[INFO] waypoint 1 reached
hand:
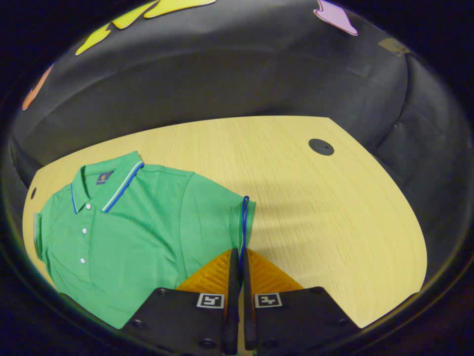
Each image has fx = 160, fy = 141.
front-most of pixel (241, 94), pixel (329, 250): pixel (329, 250)
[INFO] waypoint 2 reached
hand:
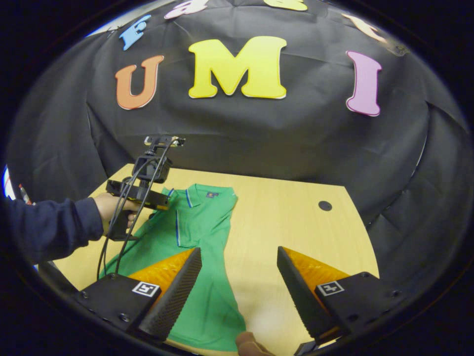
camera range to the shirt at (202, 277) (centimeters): 28.4
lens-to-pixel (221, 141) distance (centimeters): 59.7
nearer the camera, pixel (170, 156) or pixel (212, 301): pixel (212, 301)
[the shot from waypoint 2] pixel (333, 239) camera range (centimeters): 37.3
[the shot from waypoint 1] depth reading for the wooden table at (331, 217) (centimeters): 17.1
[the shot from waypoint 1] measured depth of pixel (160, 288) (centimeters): 6.2
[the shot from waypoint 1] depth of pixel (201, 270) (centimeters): 9.9
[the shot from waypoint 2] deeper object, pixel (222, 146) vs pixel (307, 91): pixel (222, 146)
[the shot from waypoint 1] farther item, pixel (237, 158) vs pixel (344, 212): pixel (237, 158)
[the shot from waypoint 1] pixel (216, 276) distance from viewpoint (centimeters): 9.2
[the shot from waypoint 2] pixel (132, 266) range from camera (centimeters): 27.7
